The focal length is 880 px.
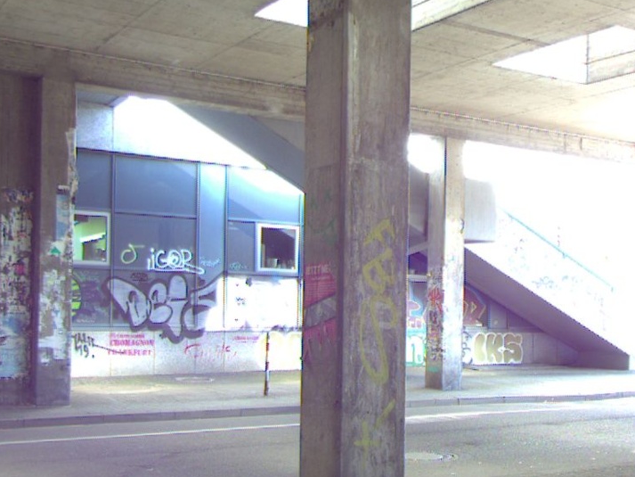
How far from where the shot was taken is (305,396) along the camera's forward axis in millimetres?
5428

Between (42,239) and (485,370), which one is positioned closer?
(42,239)

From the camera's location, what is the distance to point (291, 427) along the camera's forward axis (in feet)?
18.2

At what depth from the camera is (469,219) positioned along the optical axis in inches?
672

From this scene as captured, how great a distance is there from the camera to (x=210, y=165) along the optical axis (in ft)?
57.9

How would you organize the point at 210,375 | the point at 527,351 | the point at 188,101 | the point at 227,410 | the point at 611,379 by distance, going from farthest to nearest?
the point at 527,351
the point at 611,379
the point at 210,375
the point at 188,101
the point at 227,410

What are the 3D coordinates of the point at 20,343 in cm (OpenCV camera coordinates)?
(-414, 142, 1233)

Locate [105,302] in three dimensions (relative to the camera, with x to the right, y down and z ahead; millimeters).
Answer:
(-3950, 1167, 16479)

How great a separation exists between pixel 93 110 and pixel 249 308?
188 inches

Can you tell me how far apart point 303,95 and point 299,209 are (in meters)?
0.69

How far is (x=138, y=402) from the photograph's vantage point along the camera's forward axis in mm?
12421

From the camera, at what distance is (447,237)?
16027mm

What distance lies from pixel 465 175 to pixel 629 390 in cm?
500

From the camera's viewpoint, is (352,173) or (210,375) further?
(210,375)

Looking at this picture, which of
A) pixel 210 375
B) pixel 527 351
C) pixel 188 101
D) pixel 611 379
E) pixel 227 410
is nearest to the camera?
pixel 227 410

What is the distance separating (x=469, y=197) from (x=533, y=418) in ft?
21.2

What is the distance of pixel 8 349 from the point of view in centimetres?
1228

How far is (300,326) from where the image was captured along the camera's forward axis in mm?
5477

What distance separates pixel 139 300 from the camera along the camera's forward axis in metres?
16.8

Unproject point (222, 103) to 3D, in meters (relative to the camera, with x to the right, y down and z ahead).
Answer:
(-1.51, -2.04, 14.17)

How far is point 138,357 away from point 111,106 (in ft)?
15.0

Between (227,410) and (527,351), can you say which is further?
(527,351)

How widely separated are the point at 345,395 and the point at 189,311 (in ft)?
40.7
